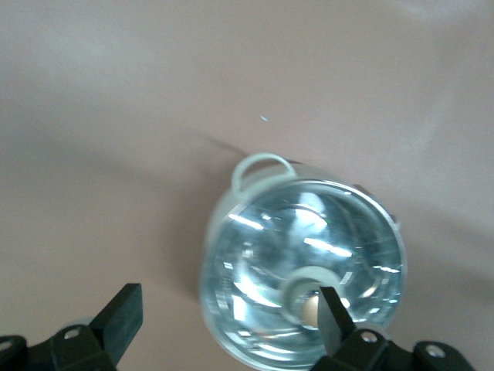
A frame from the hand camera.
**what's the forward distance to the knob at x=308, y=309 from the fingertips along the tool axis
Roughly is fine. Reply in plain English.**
Roughly 12 centimetres ahead of the tips.

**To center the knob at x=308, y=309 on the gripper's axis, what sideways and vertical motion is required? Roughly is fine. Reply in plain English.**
Jog 7 centimetres right and 7 centimetres down.

